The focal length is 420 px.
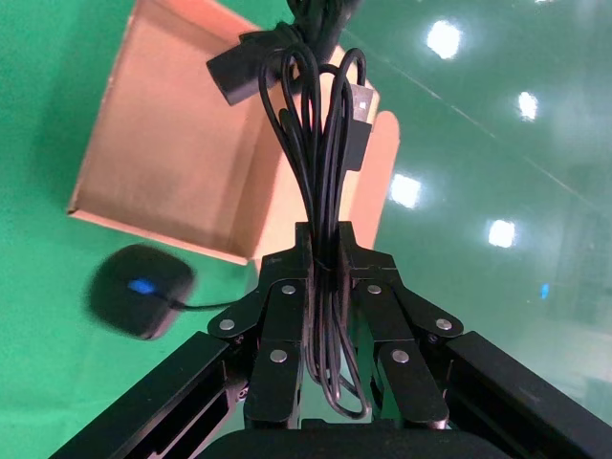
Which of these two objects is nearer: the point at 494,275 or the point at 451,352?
the point at 451,352

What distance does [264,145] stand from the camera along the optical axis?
17.41 inches

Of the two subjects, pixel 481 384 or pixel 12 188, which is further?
pixel 12 188

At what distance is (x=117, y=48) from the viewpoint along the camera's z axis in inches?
15.05

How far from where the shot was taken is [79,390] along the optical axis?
1.255 feet

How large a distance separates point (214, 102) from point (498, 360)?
1.315ft

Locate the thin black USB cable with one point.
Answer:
[322, 143]

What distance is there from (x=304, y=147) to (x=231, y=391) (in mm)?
86

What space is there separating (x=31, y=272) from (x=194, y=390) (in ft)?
1.135

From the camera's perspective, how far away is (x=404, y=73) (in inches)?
23.14

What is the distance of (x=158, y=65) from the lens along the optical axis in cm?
39.9

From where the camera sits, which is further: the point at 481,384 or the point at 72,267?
the point at 72,267

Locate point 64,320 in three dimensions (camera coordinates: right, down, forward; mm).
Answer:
(-219, 83, 372)

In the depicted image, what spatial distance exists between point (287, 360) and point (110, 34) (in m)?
0.397

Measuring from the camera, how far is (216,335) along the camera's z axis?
9.8cm

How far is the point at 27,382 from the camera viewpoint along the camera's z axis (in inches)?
14.15

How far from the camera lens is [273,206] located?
0.409 meters

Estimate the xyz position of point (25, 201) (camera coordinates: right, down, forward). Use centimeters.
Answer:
(-23.9, -2.4, 35.0)
